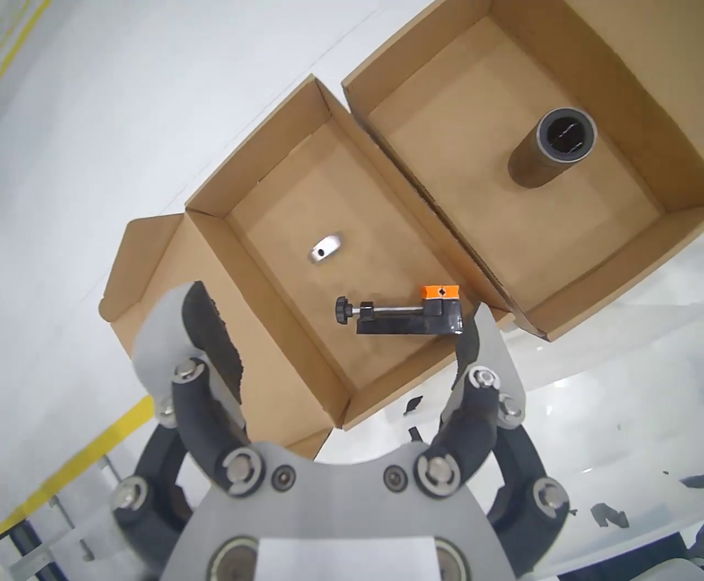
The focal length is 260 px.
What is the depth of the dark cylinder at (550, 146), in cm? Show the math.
Actual size ≈ 4.7 cm
Endpoints: (532, 128), (570, 166)
Size in pixels = √((570 − 532)² + (166 − 128)²) = 54 px
Depth = focal length × actual size ÷ size in pixels = 260 × 4.7 ÷ 54 = 22.6 cm
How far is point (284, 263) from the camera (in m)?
0.35
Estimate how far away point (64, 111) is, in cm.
119.2
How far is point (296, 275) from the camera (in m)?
0.35
